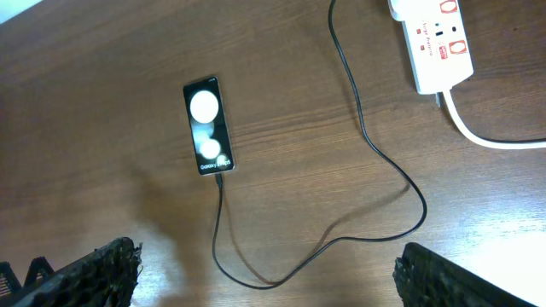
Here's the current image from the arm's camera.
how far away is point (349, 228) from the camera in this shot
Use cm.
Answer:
43.0 cm.
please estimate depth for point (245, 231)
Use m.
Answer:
0.482 m.
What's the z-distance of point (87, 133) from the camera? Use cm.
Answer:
58.3 cm.
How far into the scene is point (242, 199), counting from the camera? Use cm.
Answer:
48.1 cm.
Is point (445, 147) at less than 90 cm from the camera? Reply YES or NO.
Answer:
YES.
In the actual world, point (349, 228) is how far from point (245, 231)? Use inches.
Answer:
6.9 in.
